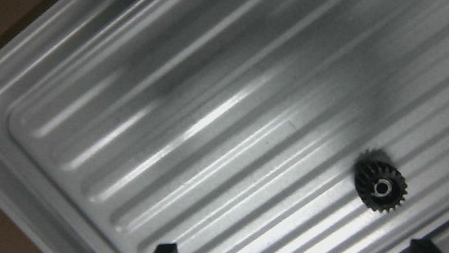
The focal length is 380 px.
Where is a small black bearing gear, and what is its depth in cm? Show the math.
Position in the image: (380, 184)
Opposite edges: (359, 159), (396, 206)
Span in pixels = sqrt((396 - 359)**2 + (206 - 159)**2) = 60 px
Real span ~ 2.6 cm
Depth = focal length * real span / span in pixels = 380 * 2.6 / 60 = 16.5 cm
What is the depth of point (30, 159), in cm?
17.2
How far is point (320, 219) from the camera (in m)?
0.183
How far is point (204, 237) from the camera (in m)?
0.183
